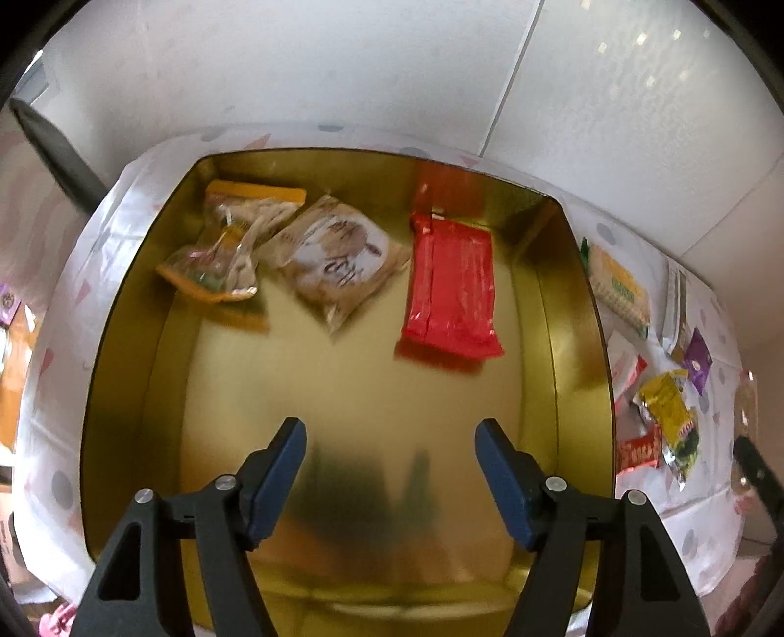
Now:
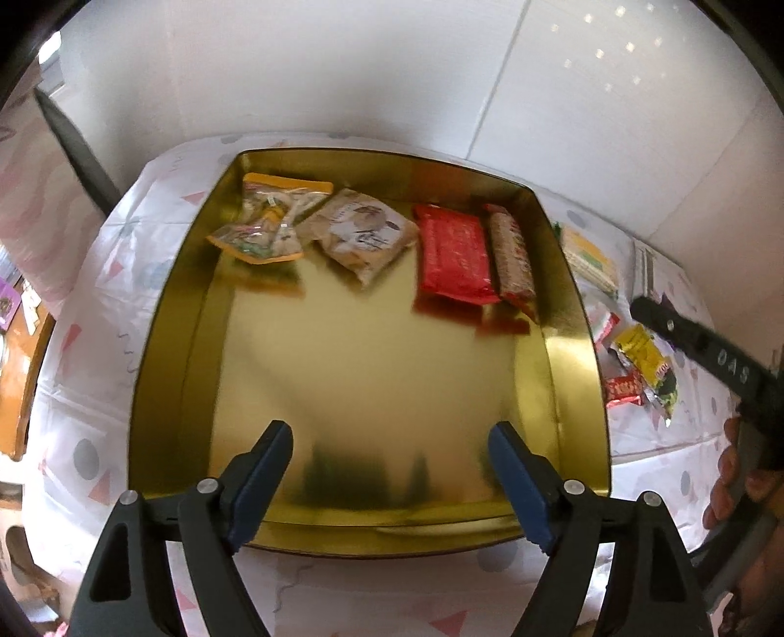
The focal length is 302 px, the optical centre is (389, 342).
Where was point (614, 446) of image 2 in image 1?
hidden
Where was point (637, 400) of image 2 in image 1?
[653, 464]
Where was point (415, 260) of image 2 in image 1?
[406, 291]
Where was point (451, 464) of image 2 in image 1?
[422, 548]
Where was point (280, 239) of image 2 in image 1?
[234, 269]
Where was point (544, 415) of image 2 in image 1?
hidden
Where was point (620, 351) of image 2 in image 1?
[643, 404]
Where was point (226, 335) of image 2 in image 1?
[179, 382]
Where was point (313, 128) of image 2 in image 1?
[303, 120]
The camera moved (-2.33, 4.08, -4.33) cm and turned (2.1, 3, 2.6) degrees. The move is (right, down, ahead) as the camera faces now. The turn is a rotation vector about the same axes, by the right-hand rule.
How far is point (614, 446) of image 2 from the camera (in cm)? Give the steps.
Same point in image 1: hidden, so can't triangulate
Depth by eye ≈ 20.1 cm
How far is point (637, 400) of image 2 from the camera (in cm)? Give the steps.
Same point in image 1: (653, 464)
Lens distortion: too large to triangulate
Depth by eye ≈ 21.1 cm
